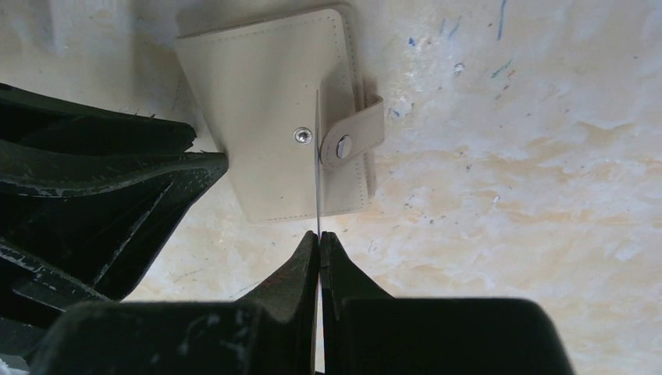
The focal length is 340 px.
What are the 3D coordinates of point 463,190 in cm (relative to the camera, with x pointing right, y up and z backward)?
(7.7, 0.0, -19.7)

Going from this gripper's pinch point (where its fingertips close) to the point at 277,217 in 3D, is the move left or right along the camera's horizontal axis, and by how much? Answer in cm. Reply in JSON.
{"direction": "left", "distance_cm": 2.7}

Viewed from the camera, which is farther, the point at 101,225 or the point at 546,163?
the point at 546,163

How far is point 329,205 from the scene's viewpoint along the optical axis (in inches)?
7.33

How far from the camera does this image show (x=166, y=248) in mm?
239

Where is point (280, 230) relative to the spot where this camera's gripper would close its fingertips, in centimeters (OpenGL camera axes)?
(-3.0, -0.7, -7.5)

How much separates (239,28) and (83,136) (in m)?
0.074

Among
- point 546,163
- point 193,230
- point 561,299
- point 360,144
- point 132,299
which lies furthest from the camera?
point 132,299

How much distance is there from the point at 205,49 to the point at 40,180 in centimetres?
8.3

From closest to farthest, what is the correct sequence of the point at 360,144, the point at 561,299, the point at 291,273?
the point at 291,273
the point at 360,144
the point at 561,299

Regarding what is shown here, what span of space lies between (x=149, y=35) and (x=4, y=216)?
0.101 meters

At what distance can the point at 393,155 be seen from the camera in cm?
18.6

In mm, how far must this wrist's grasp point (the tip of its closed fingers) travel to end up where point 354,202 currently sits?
43

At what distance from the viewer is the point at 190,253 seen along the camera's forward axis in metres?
0.241

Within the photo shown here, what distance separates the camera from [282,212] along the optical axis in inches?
7.43

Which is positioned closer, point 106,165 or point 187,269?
point 106,165

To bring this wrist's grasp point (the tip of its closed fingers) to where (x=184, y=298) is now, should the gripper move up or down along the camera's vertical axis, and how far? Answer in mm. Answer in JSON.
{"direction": "down", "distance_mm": 68}

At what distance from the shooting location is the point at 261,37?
0.138 m

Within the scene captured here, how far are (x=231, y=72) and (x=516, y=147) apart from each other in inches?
5.86

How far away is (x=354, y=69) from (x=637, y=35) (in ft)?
0.403

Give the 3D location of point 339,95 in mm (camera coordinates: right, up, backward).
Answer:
(4, 42, -150)

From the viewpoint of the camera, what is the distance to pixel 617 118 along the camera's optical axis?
0.548 feet

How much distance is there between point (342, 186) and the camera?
17.9 cm

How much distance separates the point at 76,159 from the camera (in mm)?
104

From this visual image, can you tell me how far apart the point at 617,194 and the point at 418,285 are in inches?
5.31

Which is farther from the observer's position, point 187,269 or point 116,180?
point 187,269

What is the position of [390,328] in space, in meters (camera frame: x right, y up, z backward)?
(0.006, -0.013, -0.032)
